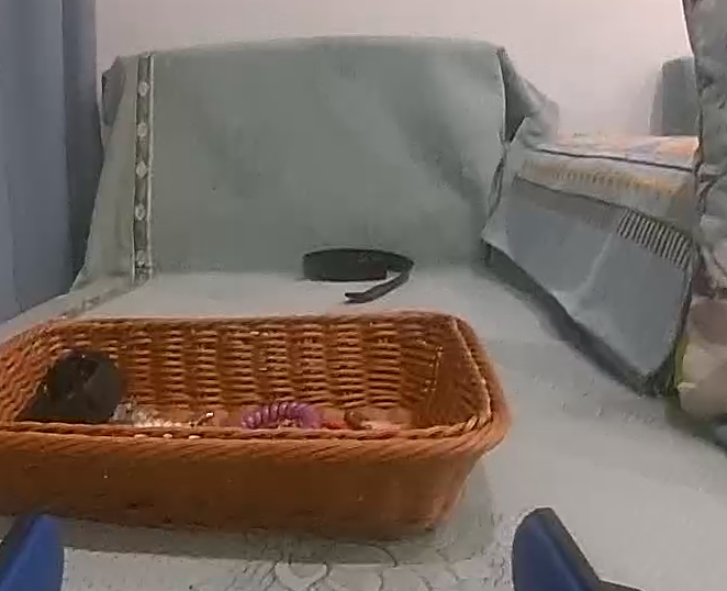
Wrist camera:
Query: closest to cam between point 145,400 and point 670,127?
[A] point 145,400
[B] point 670,127
Result: [A] point 145,400
Query: How far is point 207,411 from where the picture was taken?
[A] 41.8cm
[B] 64.2cm
[C] 27.2cm
Result: [A] 41.8cm
Query: Nearer to camera: point 684,169, or point 716,26?
[A] point 684,169
[B] point 716,26
Result: [B] point 716,26
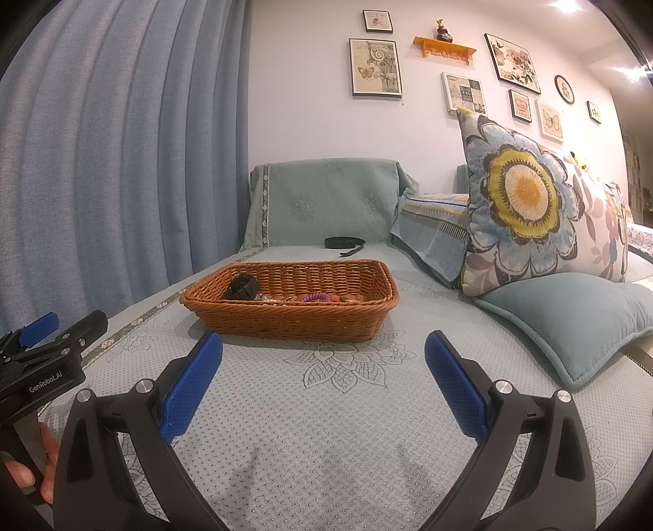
Query: closest to cam between point 215,67 and point 419,111?
[A] point 419,111
[B] point 215,67
Result: [B] point 215,67
Query: How far is point 263,186 from where the picture was taken?
[A] 125.1cm
[B] 61.1cm
Result: [A] 125.1cm
Query: Nearer to camera: point 123,308, or point 321,191?
[A] point 321,191
[B] point 123,308
Result: [B] point 123,308
